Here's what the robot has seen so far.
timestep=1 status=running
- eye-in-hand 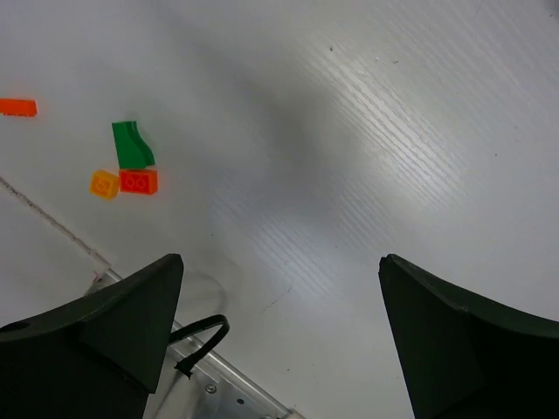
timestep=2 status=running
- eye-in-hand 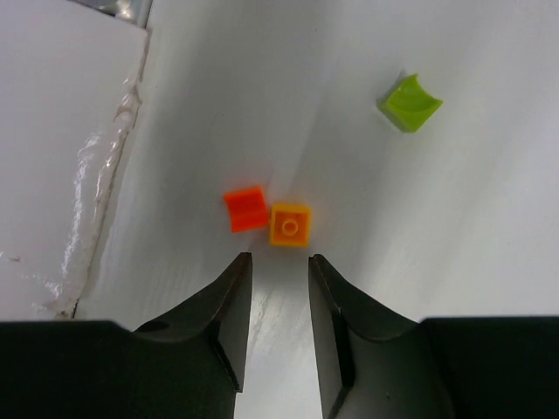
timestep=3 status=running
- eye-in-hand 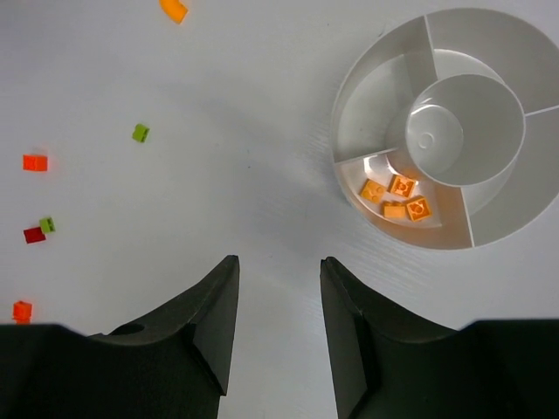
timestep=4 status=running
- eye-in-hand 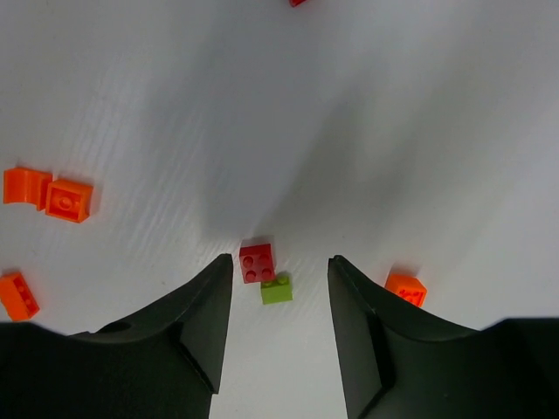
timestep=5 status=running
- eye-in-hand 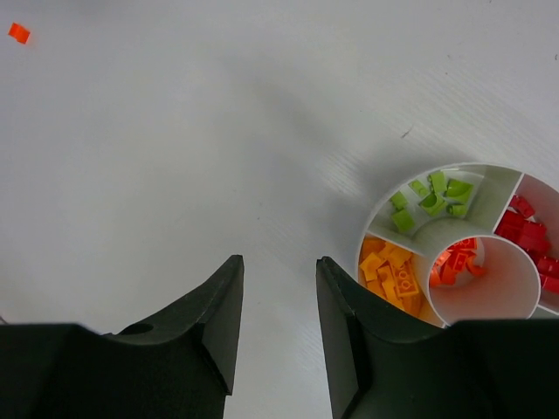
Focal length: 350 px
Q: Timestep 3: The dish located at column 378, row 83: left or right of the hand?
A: right
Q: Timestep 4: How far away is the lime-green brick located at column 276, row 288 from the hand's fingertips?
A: 1.3 inches
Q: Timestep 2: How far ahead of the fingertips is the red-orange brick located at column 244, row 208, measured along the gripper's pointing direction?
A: 0.6 inches
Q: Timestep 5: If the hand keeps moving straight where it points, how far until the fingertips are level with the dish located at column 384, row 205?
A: 4.6 inches
